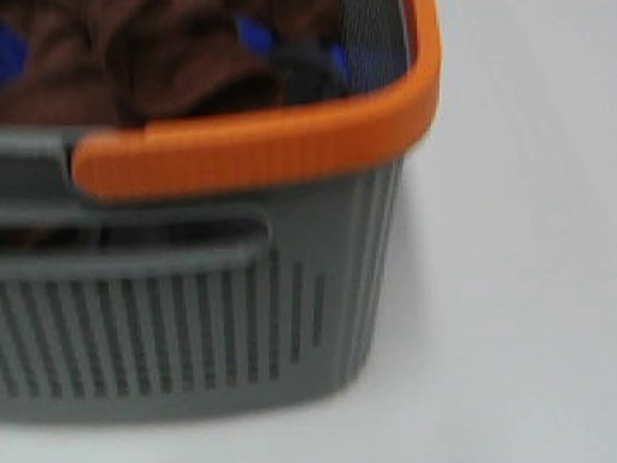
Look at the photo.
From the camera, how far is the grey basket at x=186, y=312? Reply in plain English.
In camera coordinates, the grey basket at x=186, y=312 has a depth of 373 mm.

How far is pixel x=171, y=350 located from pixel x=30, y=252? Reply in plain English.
The estimated distance from pixel x=30, y=252 to pixel x=171, y=350 is 78 mm.

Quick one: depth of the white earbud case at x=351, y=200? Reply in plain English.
This image doesn't seem to have a white earbud case in it.

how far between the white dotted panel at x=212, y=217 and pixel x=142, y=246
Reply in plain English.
I don't see the white dotted panel anywhere in the frame.

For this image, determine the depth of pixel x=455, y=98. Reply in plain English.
From where the picture was taken, pixel x=455, y=98 is about 631 mm away.

